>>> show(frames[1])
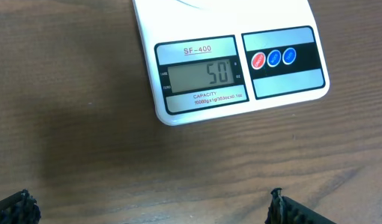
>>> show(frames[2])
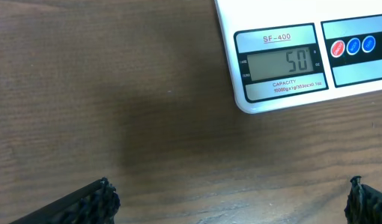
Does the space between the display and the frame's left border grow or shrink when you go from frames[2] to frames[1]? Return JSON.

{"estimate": "shrink"}

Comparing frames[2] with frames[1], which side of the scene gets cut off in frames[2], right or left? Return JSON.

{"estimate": "right"}

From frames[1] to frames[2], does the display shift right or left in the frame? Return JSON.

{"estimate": "right"}

